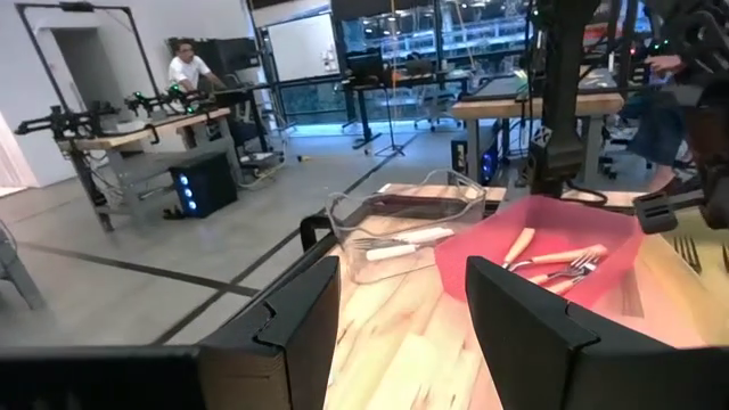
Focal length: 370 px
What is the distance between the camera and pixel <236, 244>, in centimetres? Approximately 270.0 cm.
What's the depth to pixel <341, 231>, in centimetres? Pixel <341, 231> sits about 68.3 cm away.
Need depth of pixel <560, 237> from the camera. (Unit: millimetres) Roughly 617 mm from the viewpoint.
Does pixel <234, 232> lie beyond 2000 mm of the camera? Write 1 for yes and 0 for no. 1
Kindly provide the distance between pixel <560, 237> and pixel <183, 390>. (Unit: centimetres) 67.5 cm
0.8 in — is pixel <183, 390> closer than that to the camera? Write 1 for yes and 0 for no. 0
